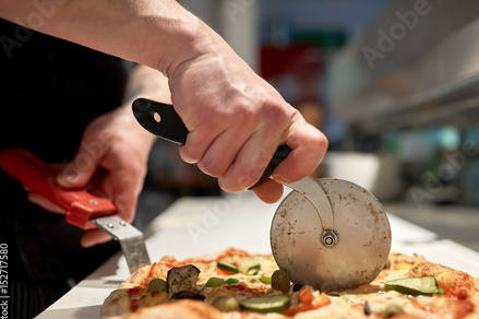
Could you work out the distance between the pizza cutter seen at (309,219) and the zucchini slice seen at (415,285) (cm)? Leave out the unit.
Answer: 10.2
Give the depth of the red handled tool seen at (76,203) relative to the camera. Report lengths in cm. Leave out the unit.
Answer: 64.7
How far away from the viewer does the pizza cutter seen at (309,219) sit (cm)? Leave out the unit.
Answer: 57.6
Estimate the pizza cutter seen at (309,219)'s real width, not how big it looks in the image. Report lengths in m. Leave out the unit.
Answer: 0.086
